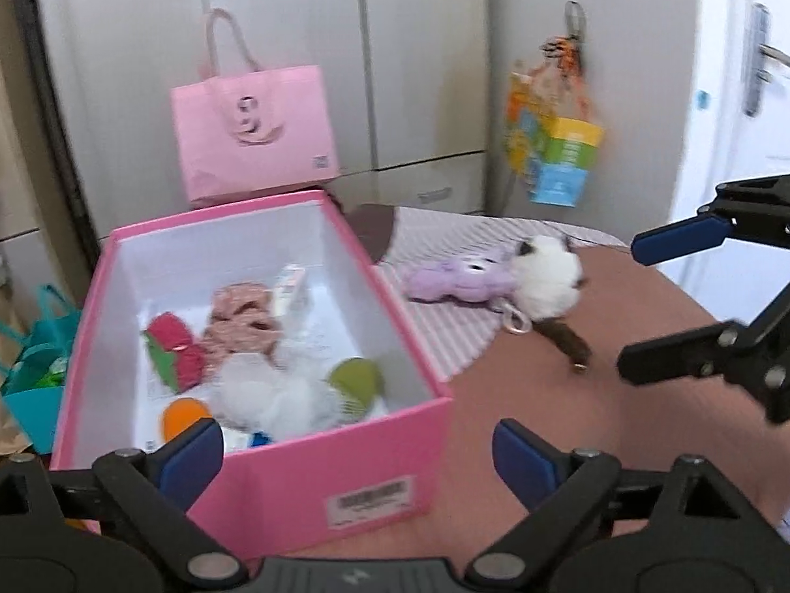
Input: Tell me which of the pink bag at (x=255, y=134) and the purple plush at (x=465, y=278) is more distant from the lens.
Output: the pink bag
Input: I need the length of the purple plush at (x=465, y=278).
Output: 10.4 cm
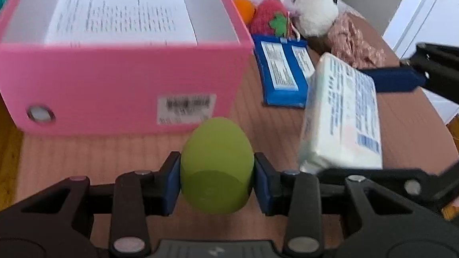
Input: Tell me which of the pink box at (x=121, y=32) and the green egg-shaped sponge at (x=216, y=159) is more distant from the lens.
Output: the pink box
